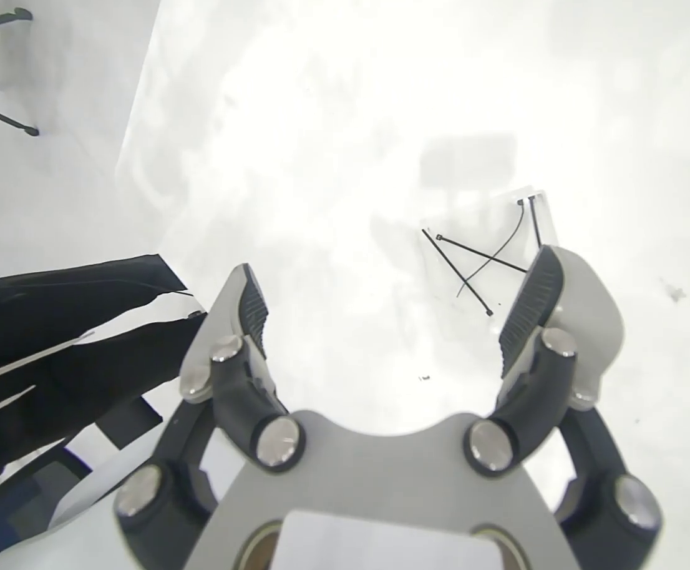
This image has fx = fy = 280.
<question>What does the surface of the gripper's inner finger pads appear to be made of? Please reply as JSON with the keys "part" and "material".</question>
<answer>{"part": "inner finger pads", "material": "rubber"}</answer>
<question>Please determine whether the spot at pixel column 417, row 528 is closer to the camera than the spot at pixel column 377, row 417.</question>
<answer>Yes.</answer>
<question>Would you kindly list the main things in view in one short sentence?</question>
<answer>A two-fingered gripper, several thin black zip ties, a white surface and some long black objects at the left are in view.</answer>
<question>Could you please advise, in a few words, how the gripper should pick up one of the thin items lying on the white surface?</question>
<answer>Pinch it gently around its middle.</answer>
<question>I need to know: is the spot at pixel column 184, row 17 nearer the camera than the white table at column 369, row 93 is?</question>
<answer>No.</answer>
